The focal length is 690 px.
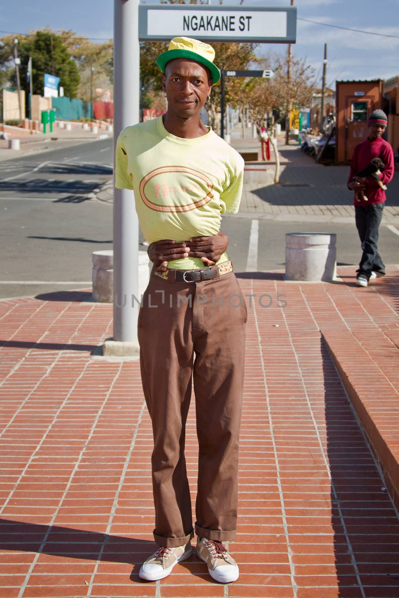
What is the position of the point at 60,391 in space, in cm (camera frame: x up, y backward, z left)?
(-70, -518, 105)

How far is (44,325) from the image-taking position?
6.98 metres

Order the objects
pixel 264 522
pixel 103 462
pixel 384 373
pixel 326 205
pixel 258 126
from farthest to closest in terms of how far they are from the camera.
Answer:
pixel 258 126, pixel 326 205, pixel 384 373, pixel 103 462, pixel 264 522

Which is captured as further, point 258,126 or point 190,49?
point 258,126

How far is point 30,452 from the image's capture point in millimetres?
4160

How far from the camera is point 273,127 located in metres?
28.8

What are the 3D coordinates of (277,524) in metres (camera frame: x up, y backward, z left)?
(-1.11, -3.37, -0.38)

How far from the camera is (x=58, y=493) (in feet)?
12.0

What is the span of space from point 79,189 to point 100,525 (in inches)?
809

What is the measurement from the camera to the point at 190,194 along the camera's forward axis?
2.82m

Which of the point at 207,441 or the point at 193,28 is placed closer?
the point at 207,441

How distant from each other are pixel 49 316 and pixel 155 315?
4.61 meters

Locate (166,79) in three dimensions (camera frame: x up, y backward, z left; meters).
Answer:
(0.91, -2.86, 0.14)

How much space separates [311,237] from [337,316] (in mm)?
1565

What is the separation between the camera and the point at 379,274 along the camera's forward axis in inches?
334

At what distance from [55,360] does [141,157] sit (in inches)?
133

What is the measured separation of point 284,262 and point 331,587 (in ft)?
26.7

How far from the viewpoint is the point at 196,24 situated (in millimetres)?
5664

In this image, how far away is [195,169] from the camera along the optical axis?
2.82 meters

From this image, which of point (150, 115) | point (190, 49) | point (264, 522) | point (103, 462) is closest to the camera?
point (190, 49)

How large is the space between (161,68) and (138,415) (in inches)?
100

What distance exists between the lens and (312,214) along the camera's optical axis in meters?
16.9
